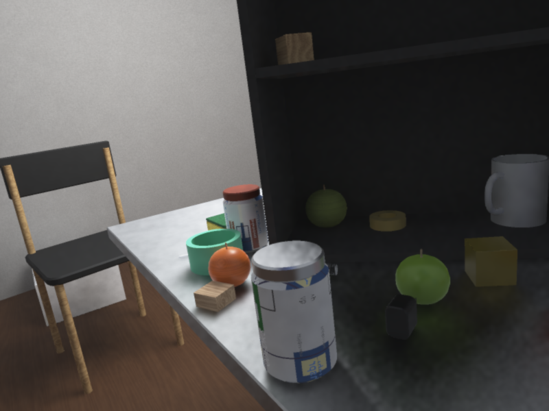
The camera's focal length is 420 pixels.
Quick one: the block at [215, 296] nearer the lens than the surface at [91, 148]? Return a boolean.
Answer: true
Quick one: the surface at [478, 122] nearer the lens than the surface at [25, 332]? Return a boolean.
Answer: true
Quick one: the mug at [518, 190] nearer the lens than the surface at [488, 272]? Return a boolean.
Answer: false
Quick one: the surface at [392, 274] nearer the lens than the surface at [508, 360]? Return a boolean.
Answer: false
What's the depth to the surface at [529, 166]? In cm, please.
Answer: approximately 65.7 cm
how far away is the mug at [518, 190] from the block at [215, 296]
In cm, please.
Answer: approximately 50.3 cm
